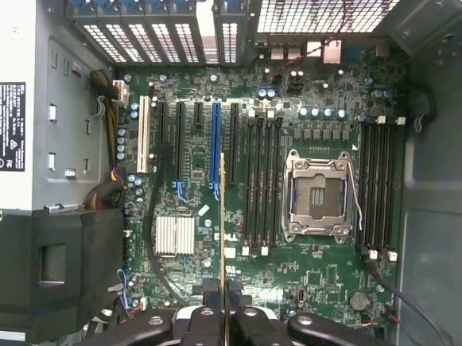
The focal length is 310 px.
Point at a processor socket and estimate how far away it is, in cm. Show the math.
Pixel: (319, 196)
Endpoints: (316, 234), (319, 159)
Size in pixels = √((319 - 316)² + (234 - 159)²) = 75 px
True size ≈ 8.3 cm
Distance = focal length · true size / size in pixels = 310 · 8.3 / 75 = 34.3 cm
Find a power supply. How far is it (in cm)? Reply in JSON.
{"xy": [1, 95], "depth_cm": 22.4}
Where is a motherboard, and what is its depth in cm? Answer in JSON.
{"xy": [311, 279], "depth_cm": 35.3}
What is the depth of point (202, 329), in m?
0.10
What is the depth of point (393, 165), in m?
0.34
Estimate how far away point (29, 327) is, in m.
0.24
